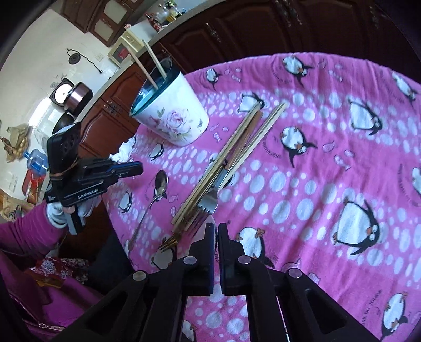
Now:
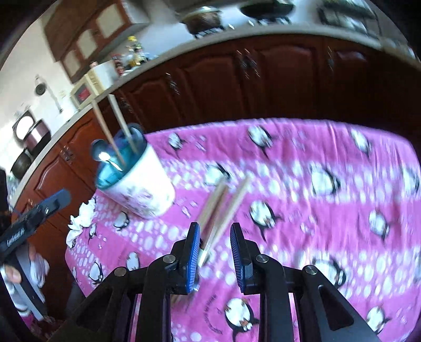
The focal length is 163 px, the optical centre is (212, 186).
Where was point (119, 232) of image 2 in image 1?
[152, 162]
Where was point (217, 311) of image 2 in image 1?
hidden
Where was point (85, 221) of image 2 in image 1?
[123, 157]
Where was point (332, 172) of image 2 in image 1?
[373, 109]
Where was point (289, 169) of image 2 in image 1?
[326, 98]
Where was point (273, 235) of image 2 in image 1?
[303, 162]
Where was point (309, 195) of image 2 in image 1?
[347, 127]
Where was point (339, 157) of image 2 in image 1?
[381, 95]
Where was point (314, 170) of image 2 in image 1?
[353, 103]
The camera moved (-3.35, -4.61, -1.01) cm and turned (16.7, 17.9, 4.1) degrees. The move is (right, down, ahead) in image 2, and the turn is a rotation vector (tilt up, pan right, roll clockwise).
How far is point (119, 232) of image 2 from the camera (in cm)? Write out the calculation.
Same point in image 1: (152, 162)
Lens distortion: too large to triangulate
Estimated depth: about 28.9 cm
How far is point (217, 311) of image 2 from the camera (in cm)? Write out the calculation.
Same point in image 1: hidden, so can't triangulate
Estimated depth: about 15.5 cm
